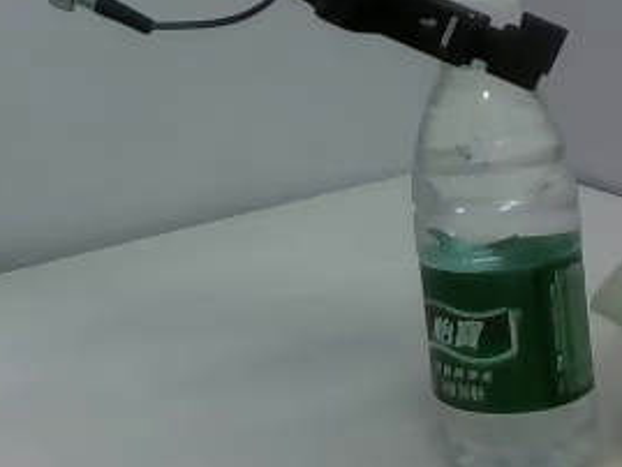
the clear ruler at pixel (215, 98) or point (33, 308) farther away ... no clear ruler visible
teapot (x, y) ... no teapot in this image
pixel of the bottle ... (507, 317)
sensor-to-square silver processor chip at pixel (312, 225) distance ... not in this picture
